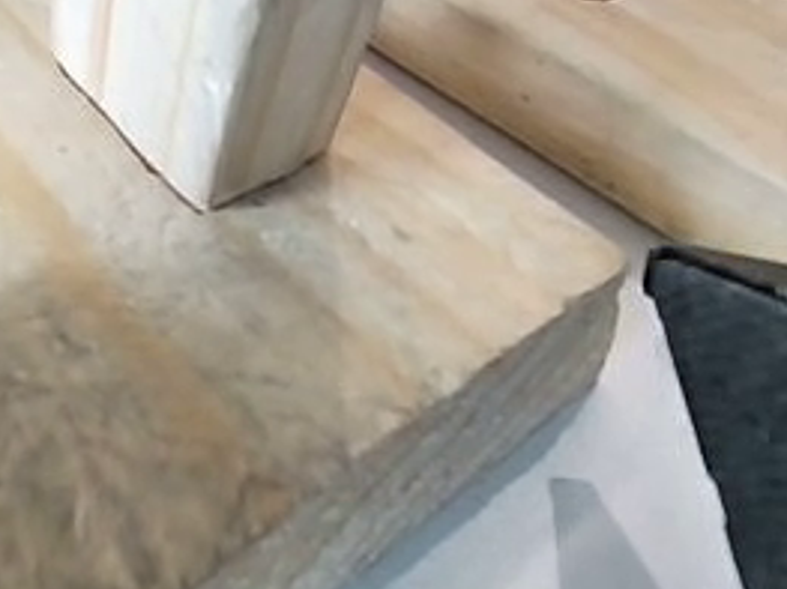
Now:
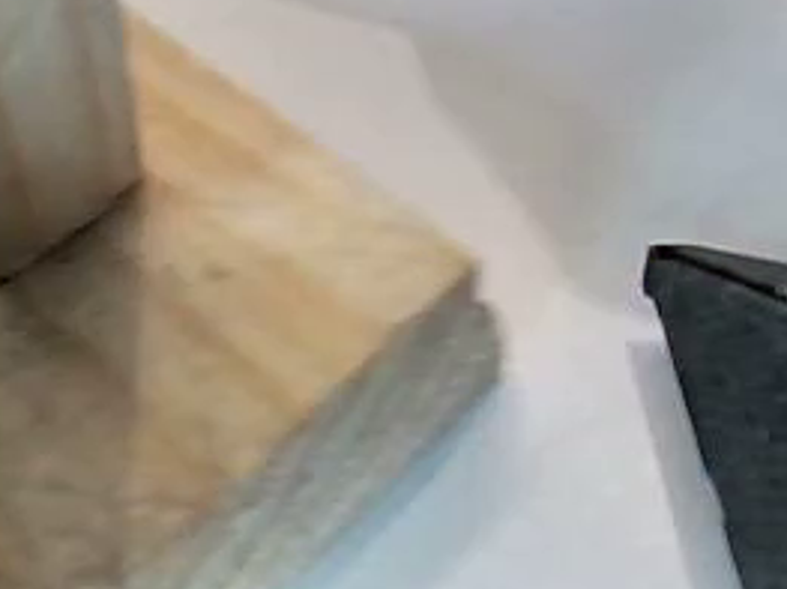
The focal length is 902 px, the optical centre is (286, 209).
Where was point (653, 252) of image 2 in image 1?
on the gripper
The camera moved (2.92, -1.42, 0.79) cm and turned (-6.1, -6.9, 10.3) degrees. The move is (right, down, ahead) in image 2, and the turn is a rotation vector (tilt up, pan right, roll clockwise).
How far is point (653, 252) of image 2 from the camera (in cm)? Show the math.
Match in image 1: it moves with the camera, so can't triangulate
Depth by eye ≈ 9.4 cm
